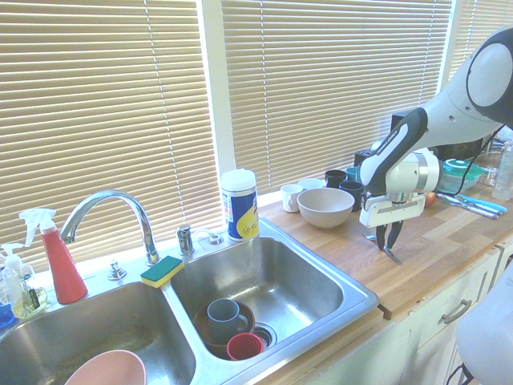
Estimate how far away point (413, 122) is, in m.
0.572
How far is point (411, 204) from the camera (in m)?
0.884
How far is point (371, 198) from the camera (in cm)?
83.7
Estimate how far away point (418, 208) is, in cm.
89.7
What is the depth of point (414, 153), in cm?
73.0
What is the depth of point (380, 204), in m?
0.837
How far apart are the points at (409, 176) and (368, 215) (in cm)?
17.2
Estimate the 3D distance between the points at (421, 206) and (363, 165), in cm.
28.6
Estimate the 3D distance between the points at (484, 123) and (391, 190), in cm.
25.4
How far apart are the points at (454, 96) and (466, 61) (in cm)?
5.2
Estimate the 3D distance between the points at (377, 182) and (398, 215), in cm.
22.9
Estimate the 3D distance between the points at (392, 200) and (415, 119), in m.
0.314
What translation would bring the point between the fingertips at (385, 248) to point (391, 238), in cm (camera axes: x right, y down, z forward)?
1.6, -3.0, -0.7
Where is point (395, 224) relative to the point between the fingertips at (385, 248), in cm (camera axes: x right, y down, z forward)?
1.7, -7.2, -3.2
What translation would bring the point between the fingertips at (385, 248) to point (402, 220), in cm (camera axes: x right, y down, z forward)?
3.6, -8.4, -3.6
